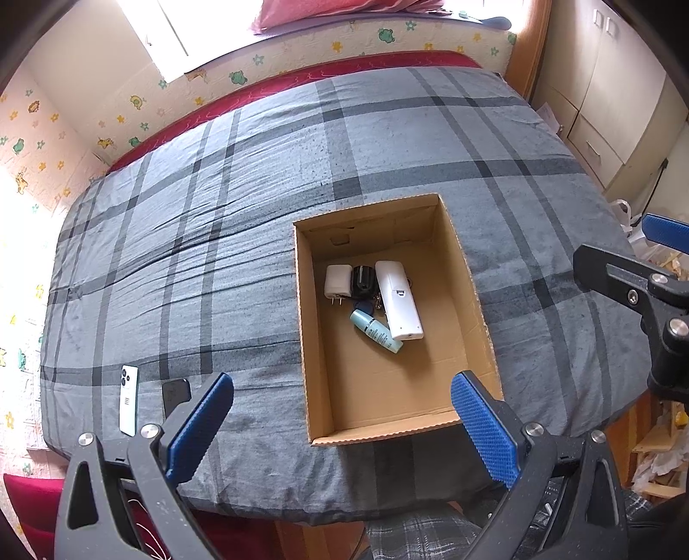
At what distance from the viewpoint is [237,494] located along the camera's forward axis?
33.3 cm

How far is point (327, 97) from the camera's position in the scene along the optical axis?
0.638 metres

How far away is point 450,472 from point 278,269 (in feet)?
1.468

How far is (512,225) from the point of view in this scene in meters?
0.418

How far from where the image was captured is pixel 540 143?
46.9 cm

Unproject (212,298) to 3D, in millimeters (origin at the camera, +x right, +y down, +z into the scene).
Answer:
(-255, 3, 482)

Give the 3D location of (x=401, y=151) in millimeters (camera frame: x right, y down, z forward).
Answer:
(140, -331, 526)

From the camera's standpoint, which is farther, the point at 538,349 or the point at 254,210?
the point at 254,210

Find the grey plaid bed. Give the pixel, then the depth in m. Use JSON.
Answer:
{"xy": [241, 224], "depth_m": 0.541}

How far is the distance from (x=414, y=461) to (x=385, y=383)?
0.417ft

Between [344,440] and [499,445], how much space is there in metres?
0.218

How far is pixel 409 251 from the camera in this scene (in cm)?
44.1

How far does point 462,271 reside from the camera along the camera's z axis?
315mm

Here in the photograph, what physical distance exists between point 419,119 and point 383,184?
271 mm

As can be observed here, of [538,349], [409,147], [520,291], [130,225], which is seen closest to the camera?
[538,349]

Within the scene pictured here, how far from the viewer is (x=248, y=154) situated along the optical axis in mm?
619

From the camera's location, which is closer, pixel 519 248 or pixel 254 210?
pixel 519 248

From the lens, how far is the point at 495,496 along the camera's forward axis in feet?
0.896
